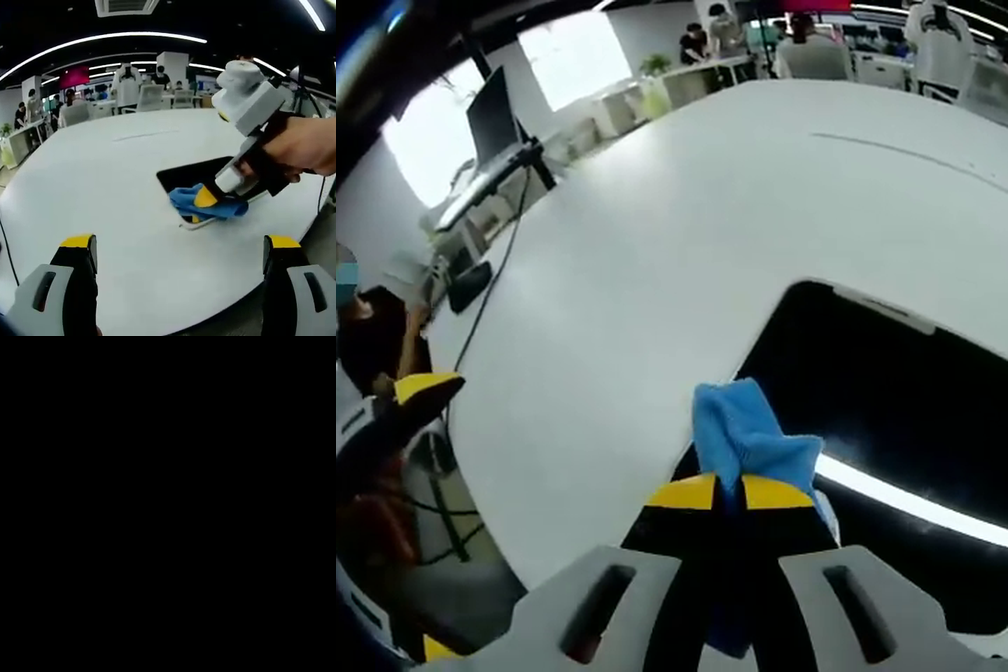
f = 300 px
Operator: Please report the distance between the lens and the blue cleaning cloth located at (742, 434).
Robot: About 0.110 m
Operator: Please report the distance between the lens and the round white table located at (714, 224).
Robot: About 0.250 m
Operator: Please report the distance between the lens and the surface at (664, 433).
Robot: About 0.160 m
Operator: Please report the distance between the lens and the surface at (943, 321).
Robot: About 0.126 m
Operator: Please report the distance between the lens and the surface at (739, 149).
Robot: About 0.337 m
